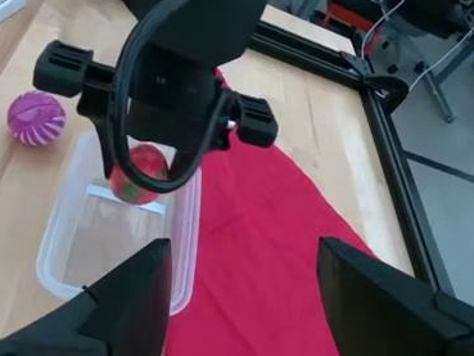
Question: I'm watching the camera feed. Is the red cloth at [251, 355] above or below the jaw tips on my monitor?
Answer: Below.

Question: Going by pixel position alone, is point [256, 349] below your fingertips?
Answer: Yes.

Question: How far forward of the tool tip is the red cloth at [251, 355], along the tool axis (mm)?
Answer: Roughly 197 mm.

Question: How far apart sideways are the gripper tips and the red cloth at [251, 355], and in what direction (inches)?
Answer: Right 1.3 in.

